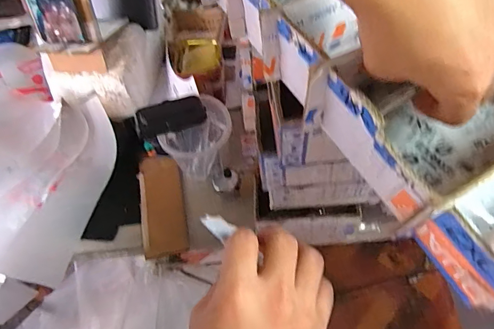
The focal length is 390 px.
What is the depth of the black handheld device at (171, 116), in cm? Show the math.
Opposite edges: (137, 128), (204, 107)
Real span ≈ 11.1 cm
Apparent span = sqrt((204 - 137)^2 + (128 - 107)^2) = 70 px
Distance from the camera = focal length * real span / apparent span = 390 * 11.1 / 70 = 61.8 cm
